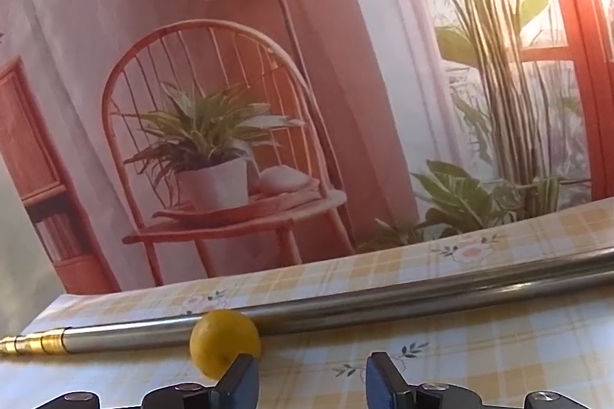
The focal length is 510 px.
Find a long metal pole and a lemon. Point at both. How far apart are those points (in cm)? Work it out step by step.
Long metal pole: at (521, 281), depth ≈ 34.2 cm
Lemon: at (219, 336), depth ≈ 36.2 cm
Difference across the image ≈ 22.3 cm
Depth difference = 36.2 - 34.2 = 2.0 cm
Total distance = sqrt(difference across the image^2 + depth difference^2) = sqrt(22.3^2 + 2.0^2) = 22.4 cm
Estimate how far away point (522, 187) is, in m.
0.70
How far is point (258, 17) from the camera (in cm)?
69.5
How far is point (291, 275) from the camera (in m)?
0.53
